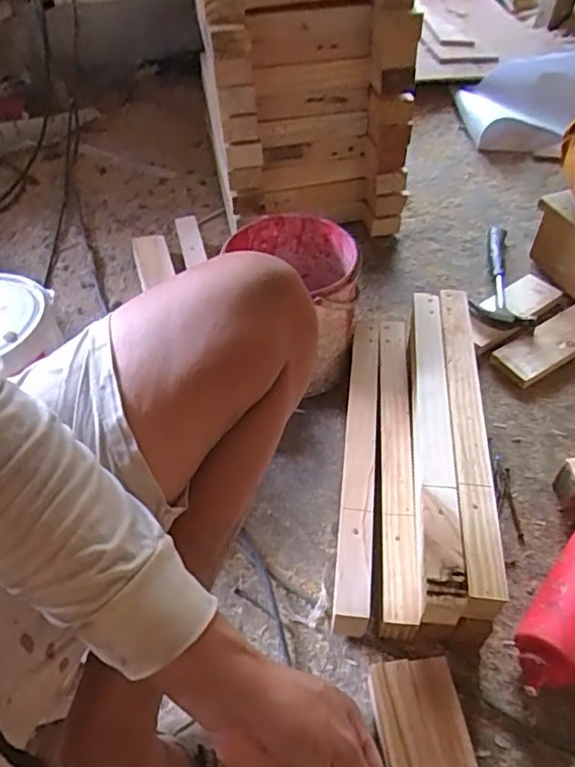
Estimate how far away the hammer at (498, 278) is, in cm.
97.4
